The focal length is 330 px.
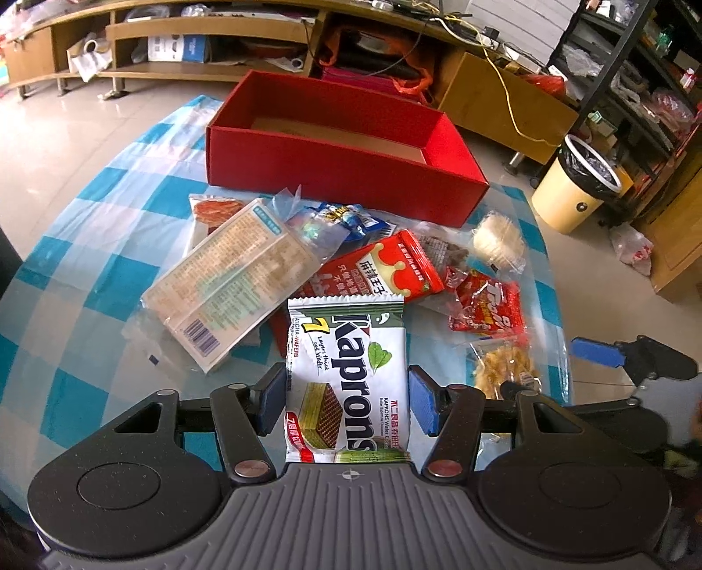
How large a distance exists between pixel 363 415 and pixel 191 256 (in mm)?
148

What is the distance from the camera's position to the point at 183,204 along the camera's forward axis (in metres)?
0.276

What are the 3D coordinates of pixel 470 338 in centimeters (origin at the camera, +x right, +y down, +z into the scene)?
(11.0, 3.8, 28.5)

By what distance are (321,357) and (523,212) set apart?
16.74 inches

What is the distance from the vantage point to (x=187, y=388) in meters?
0.200

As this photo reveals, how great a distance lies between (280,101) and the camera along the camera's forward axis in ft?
1.235

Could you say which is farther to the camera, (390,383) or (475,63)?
(475,63)

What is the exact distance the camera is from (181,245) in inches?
9.98

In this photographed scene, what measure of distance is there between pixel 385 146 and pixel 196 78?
72.7cm

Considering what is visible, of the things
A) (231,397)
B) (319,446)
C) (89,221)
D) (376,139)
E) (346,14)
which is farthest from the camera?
(346,14)

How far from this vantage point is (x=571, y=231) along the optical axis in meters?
0.978

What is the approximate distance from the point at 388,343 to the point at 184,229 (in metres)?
0.219

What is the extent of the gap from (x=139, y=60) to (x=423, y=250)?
3.834 ft

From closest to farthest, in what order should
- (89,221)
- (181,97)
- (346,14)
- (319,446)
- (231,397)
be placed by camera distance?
(231,397)
(319,446)
(89,221)
(346,14)
(181,97)

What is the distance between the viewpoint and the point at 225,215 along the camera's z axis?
24.6 centimetres

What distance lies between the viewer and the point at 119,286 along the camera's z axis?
0.218 meters

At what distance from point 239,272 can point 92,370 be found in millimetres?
138

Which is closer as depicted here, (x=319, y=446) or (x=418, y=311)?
(x=319, y=446)

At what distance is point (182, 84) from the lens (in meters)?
0.872

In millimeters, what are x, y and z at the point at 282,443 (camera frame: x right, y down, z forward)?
(-45, 97, 199)

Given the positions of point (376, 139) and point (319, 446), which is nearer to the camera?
point (319, 446)

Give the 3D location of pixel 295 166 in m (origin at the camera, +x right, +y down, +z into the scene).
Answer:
(-0.050, -0.119, 0.282)

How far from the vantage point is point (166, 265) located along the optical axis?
240mm
